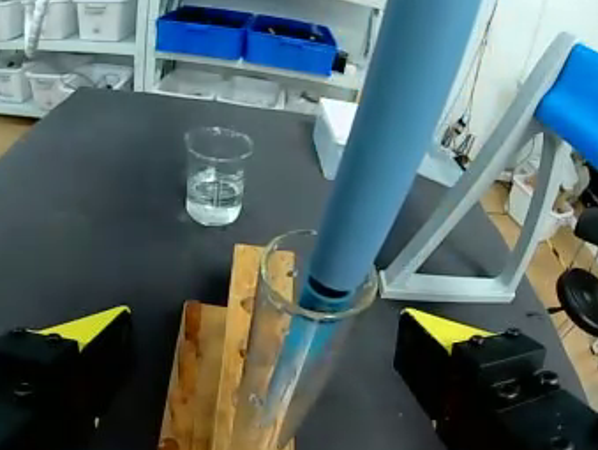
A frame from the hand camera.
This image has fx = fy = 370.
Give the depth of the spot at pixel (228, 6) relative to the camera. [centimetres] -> 190.0 cm, roughly.
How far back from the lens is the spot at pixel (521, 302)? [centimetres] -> I'd say 36.6 cm.
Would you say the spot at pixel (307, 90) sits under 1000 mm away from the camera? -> No
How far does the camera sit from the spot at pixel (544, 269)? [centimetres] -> Approximately 173.7 cm.
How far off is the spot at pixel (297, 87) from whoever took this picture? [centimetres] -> It's about 203.7 cm away.
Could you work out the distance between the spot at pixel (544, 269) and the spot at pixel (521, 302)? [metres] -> roughly 1.772 m
